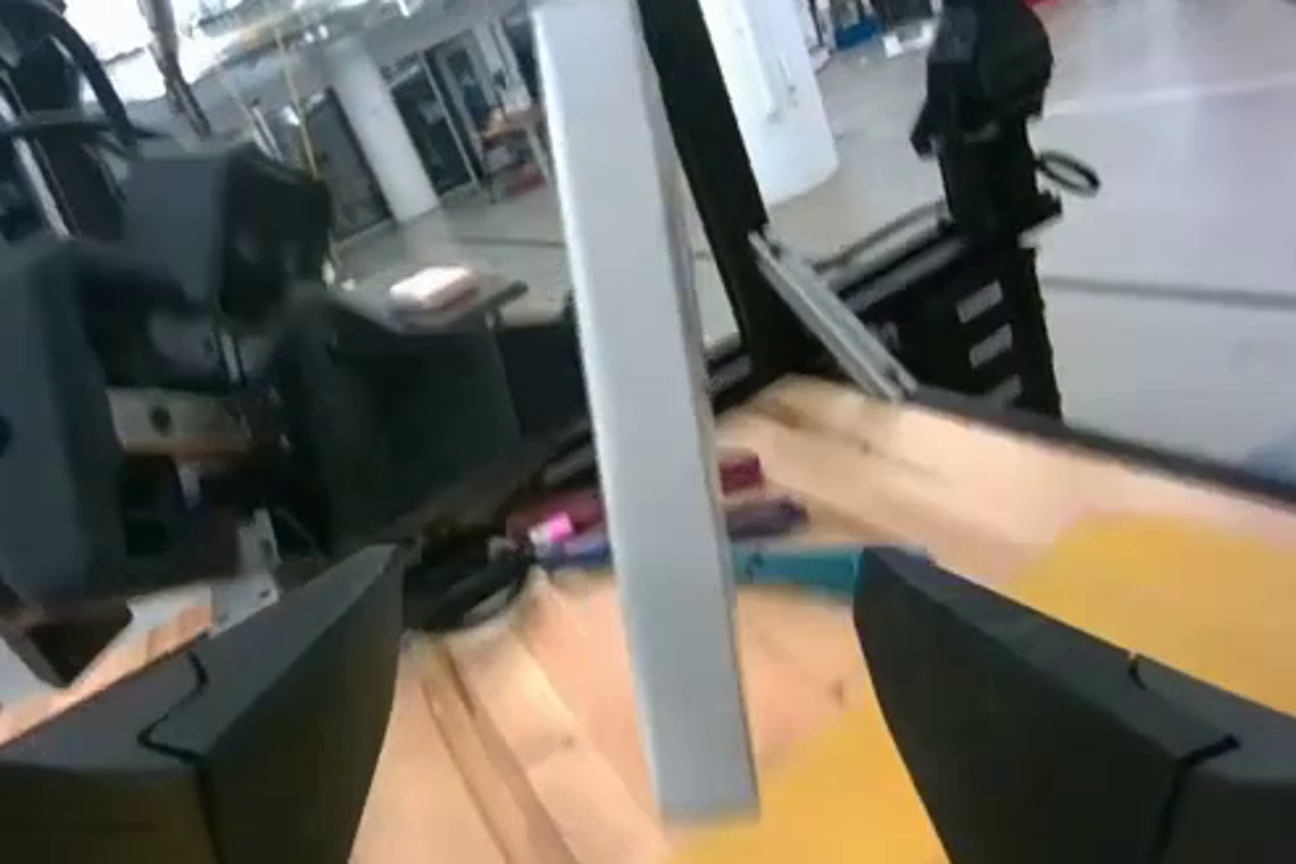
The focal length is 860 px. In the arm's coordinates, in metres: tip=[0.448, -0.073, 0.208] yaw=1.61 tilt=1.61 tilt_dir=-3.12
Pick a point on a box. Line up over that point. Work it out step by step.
Box: at (641, 454)
Spot straight below the gripper: below the picture
Gap right in the picture: about 0.008 m
Gap up in the picture: about -0.010 m (measured parallel to the ground, though from here the point appears above the landing spot)
Picture right, in the arm's axes = (cos(yaw), sin(yaw)) = (cos(1.61), sin(1.61)) = (-0.039, 0.999)
Picture up, in the arm's axes = (-sin(yaw), cos(yaw)) = (-0.999, -0.039)
Move = gap right * picture right + gap up * picture up = 0.008 * (-0.039, 0.999) + (-0.010) * (-0.999, -0.039) = (0.010, 0.008) m
New position = tip + move = (0.448, -0.073) + (0.010, 0.008) = (0.458, -0.065) m
Length of the move = sqrt(0.010^2 + 0.008^2) = 0.013 m
Lined up before moving (within 0.02 m)? 0.013 < 0.02, so yes
